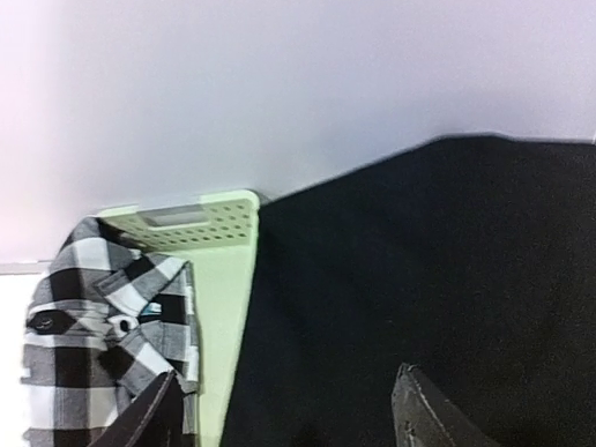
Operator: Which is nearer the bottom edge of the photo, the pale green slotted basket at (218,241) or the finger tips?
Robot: The finger tips
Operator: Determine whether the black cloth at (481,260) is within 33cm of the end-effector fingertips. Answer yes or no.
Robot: Yes
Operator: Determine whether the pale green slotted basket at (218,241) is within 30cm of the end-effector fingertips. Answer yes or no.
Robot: No
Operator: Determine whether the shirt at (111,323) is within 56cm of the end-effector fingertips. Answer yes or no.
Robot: Yes
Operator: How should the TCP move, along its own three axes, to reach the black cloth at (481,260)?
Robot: Right 10.1cm, down 2.3cm, forward 8.9cm
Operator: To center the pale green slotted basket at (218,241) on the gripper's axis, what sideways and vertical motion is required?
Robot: Left 7.4cm, down 15.5cm
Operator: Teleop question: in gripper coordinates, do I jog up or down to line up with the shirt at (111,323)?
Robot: Down
